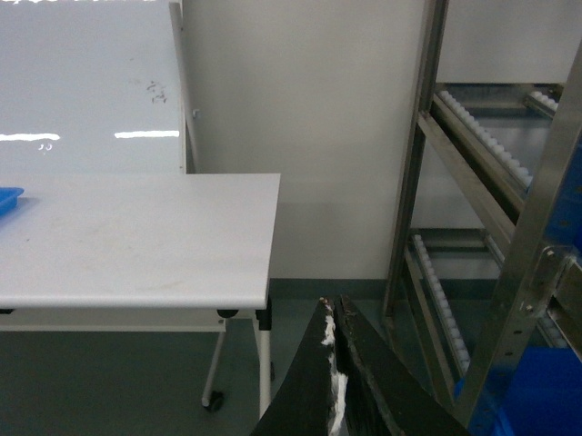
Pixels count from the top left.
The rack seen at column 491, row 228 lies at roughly 61.8 centimetres from the camera.
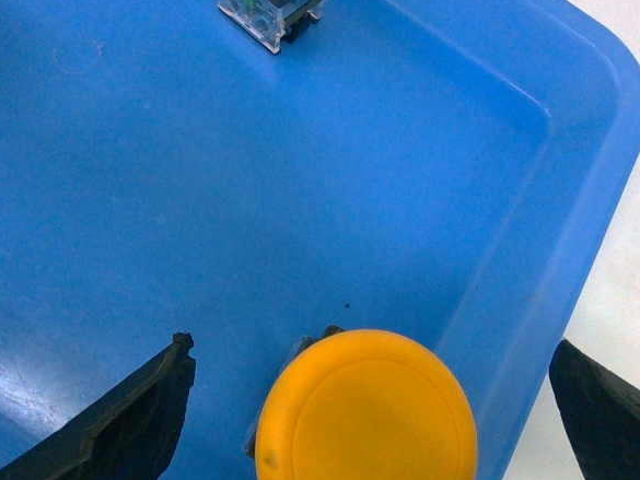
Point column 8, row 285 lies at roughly 13.5 centimetres from the camera.
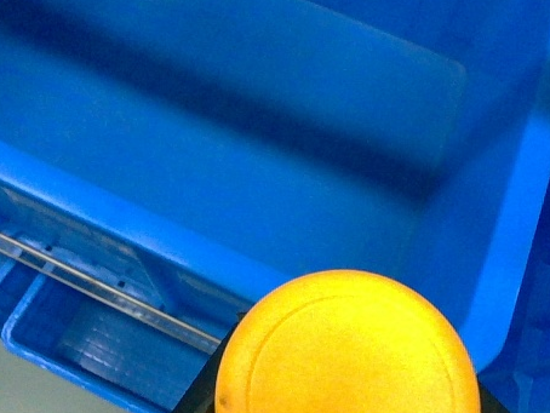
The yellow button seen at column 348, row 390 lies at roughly 6.4 centimetres from the camera.
